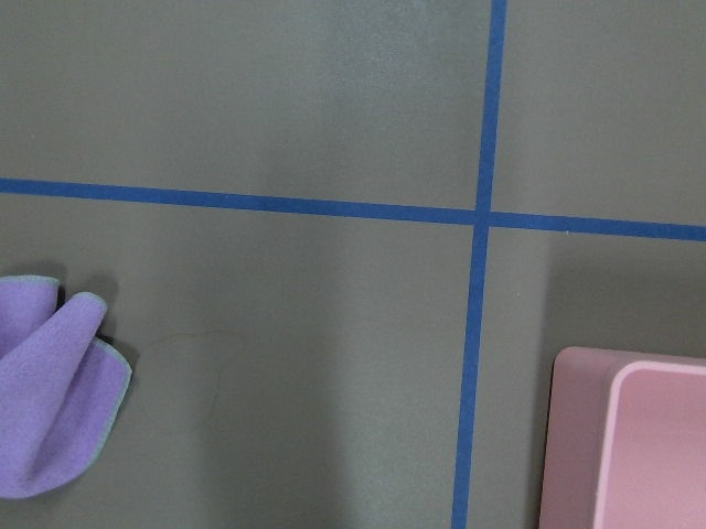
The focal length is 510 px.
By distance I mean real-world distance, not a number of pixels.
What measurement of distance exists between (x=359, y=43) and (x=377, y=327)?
0.629 feet

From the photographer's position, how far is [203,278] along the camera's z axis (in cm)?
34.7

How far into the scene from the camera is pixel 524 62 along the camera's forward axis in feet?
1.108

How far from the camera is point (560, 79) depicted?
0.337 m

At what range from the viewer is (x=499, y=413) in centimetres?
33.9

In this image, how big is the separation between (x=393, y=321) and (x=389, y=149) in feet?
0.379

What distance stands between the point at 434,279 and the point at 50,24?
0.318 metres

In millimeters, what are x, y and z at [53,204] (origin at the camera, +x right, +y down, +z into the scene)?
(-208, -40, 352)

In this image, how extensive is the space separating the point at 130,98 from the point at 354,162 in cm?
16.0

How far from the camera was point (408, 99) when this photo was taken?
341 mm

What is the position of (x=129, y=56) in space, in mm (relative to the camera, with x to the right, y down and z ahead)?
(-154, -142, 349)

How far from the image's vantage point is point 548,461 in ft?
1.069

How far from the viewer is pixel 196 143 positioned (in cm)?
34.7

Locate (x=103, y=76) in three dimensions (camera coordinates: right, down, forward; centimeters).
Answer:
(-17.3, -12.8, 35.0)

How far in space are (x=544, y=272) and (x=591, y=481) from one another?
0.443 ft

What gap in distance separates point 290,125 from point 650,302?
0.266 meters

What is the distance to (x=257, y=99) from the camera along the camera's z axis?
34.5cm

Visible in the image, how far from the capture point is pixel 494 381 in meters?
0.339
